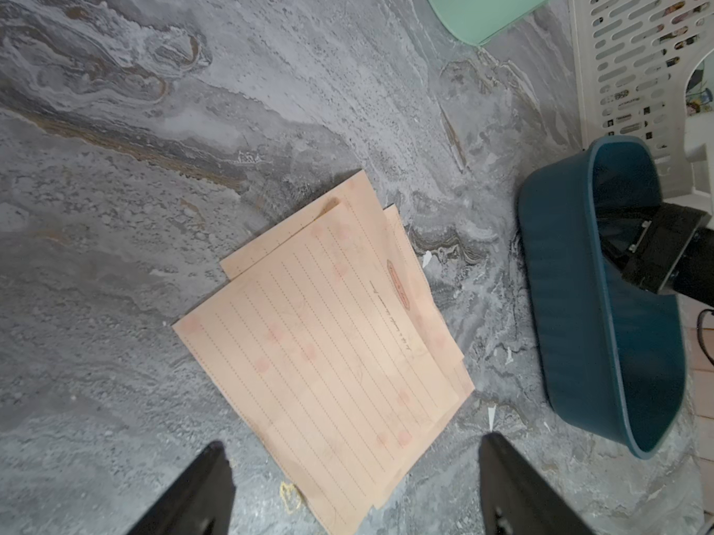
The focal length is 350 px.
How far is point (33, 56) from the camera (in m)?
0.14
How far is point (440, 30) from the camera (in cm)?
27.4
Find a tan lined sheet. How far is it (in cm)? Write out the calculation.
Position in the image: (307, 344)
Edges: (258, 263), (406, 460)
Size in pixels = √((406 - 258)² + (460 - 263)²) = 246 px
Actual size ≈ 14.5 cm
Depth = focal length · actual size / size in pixels = 350 · 14.5 / 246 = 20.6 cm
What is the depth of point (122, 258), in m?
0.15
